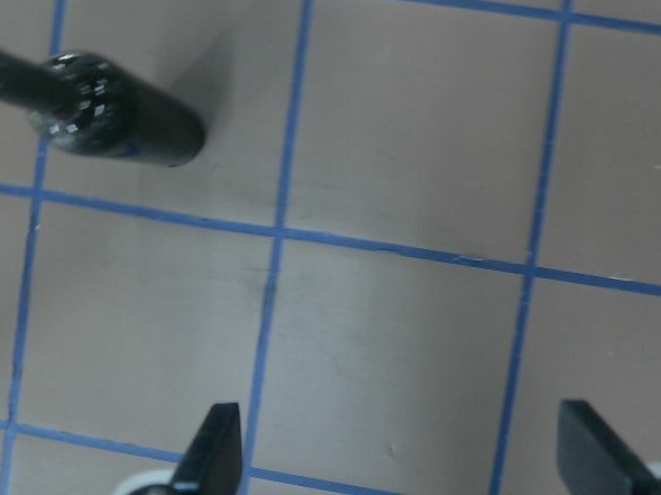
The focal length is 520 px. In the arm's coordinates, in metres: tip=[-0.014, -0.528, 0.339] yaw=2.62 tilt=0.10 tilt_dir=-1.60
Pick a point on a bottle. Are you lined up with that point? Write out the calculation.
Bottle: at (91, 110)
Going straight down, the gripper lands at: (385, 280)
Gap right in the image: about -0.189 m
Gap up in the image: about 0.132 m
Image right, in the arm's axes = (cos(yaw), sin(yaw)) = (cos(2.62), sin(2.62)) = (-0.867, 0.498)
Image up, in the arm's axes = (-sin(yaw), cos(yaw)) = (-0.498, -0.867)
Move = gap right * image right + gap up * image up = -0.189 * (-0.867, 0.498) + 0.132 * (-0.498, -0.867) = (0.098, -0.209) m
Target = tip + move = (-0.014, -0.528) + (0.098, -0.209) = (0.084, -0.737) m
Distance to move = sqrt(0.098^2 + (-0.209)^2) = 0.231 m
Lined up (within 0.02 m)? 0.231 >= 0.02, so no
